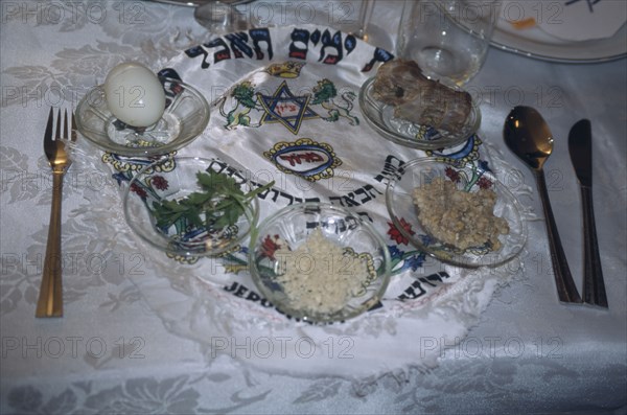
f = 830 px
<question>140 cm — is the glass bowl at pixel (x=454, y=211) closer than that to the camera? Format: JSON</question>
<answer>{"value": true}</answer>
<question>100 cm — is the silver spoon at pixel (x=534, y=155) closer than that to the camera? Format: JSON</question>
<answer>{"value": true}</answer>
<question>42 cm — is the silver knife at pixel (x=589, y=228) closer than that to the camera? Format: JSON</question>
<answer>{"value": false}</answer>
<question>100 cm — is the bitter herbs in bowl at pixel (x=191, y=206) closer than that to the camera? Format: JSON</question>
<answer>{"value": true}</answer>
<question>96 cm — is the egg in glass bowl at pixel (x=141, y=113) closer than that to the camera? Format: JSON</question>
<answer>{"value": true}</answer>
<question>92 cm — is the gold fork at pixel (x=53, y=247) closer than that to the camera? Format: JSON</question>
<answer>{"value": true}</answer>
